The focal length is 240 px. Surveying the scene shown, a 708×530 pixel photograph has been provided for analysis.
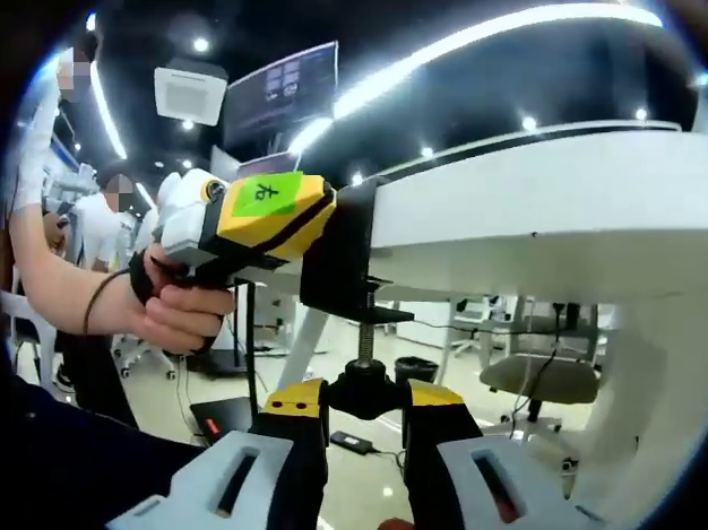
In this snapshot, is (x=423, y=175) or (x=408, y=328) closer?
(x=423, y=175)

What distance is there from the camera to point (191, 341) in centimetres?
13.8

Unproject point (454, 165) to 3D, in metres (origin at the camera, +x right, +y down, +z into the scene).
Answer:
(0.029, -0.030, 0.062)

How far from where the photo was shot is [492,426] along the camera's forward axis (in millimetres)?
741

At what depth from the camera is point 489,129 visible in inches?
93.16

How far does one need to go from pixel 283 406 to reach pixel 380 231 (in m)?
0.07

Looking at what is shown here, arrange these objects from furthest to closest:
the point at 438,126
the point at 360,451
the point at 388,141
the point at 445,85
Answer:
1. the point at 388,141
2. the point at 438,126
3. the point at 445,85
4. the point at 360,451

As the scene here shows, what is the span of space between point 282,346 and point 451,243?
2218 millimetres

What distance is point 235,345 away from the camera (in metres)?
1.48

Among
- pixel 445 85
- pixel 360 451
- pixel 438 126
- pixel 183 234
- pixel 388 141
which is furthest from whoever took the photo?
pixel 388 141

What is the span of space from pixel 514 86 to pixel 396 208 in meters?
2.95

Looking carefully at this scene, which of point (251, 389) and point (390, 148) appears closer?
point (251, 389)

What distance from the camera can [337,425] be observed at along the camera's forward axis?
0.99m

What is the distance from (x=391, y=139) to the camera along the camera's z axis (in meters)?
3.09

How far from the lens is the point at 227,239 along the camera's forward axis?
0.301 ft

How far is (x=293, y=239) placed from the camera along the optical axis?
0.340ft

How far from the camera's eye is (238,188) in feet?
0.30

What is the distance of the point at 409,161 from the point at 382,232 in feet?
12.74

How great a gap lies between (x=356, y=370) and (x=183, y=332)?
0.13 metres

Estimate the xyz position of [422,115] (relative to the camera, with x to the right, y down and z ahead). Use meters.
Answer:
(0.840, -1.905, 2.518)

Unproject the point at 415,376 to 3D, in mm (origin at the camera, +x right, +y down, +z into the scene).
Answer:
(333, 621, 1187)

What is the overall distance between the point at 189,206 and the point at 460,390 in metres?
1.81

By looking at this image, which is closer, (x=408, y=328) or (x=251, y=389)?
(x=251, y=389)
